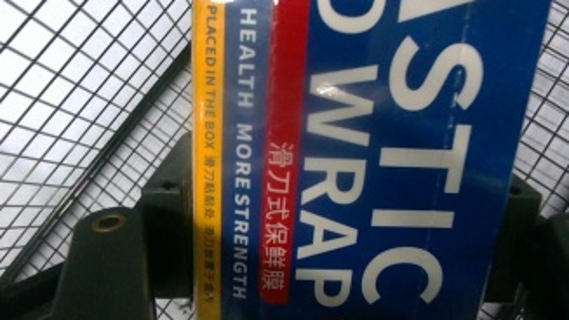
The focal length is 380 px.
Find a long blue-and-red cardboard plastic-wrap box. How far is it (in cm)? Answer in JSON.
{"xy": [402, 127], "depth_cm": 5.4}
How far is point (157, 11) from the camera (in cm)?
21.5
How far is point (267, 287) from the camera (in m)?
0.06
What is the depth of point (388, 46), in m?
0.05
